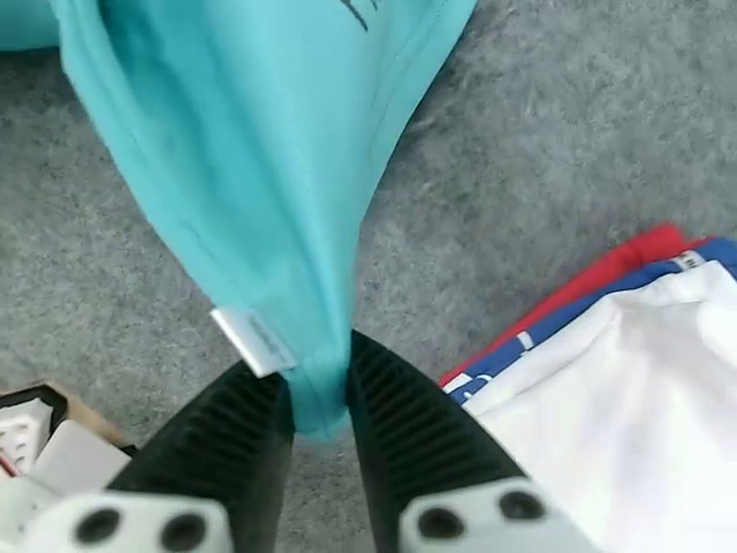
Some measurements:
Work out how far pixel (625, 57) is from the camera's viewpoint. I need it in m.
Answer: 0.258
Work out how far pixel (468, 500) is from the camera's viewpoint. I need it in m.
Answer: 0.078
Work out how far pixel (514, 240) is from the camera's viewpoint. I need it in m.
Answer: 0.275
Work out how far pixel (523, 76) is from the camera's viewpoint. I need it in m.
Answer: 0.252
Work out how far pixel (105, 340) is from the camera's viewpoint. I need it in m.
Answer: 0.257
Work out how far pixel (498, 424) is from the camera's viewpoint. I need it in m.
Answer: 0.256
